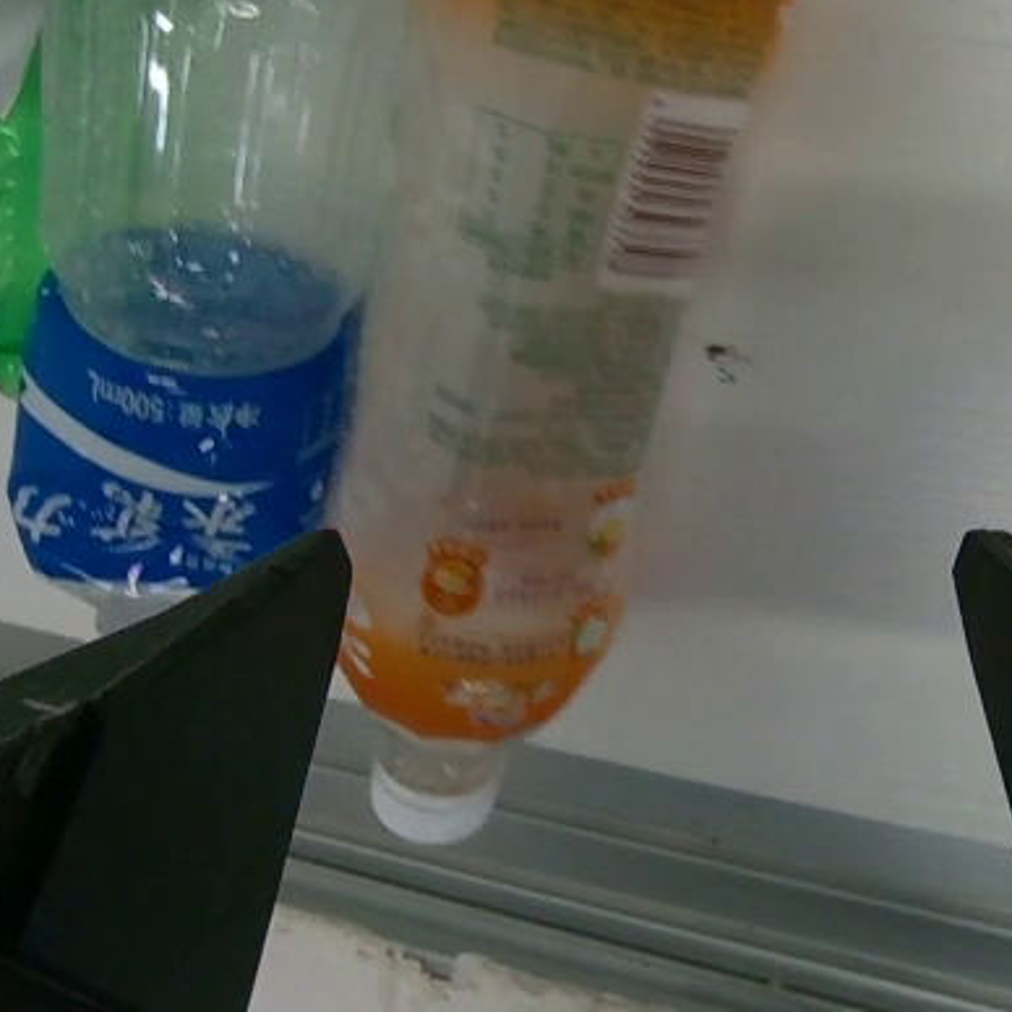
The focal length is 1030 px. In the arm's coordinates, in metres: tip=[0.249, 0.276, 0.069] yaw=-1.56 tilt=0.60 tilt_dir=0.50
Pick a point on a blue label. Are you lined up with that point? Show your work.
Blue label: at (160, 478)
Going straight down, the gripper lands at: (766, 389)
Error right in the image ≈ -0.112 m
Error up in the image ≈ -0.012 m
Image right, in the arm's axes = (cos(yaw), sin(yaw)) = (cos(-1.56), sin(-1.56)) = (0.011, -1.000)
Image up, in the arm's axes = (-sin(yaw), cos(yaw)) = (1.000, 0.011)
Move = error right × image right + error up × image up = -0.112 × (0.011, -1.000) + (-0.012) × (1.000, 0.011) = (-0.013, 0.112) m
New position = tip + move = (0.249, 0.276) + (-0.013, 0.112) = (0.236, 0.388) m
Distance to move = √((-0.013)² + 0.112²) = 0.113 m
Lined up (within 0.02 m)? 0.113 ≥ 0.02, so no
